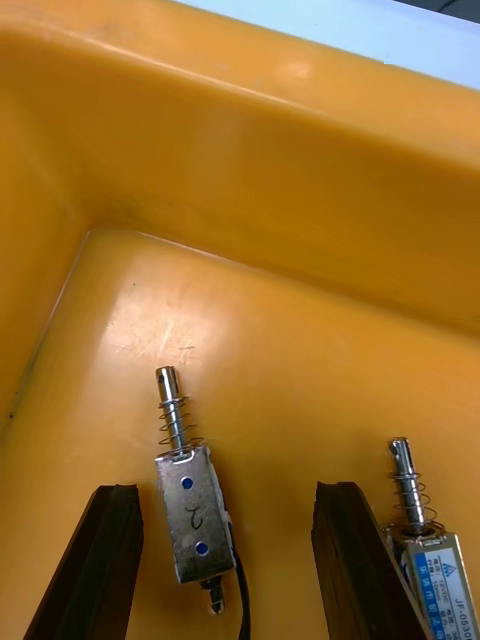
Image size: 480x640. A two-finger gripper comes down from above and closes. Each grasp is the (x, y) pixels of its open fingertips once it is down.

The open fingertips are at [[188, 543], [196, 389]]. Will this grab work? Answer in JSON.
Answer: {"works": false, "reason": "too_narrow"}

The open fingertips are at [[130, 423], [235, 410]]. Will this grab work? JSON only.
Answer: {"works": true}

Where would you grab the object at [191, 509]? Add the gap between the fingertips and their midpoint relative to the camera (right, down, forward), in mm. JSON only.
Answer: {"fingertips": [[125, 496], [257, 461]], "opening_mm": 38, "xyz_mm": [-11, 47, 110]}

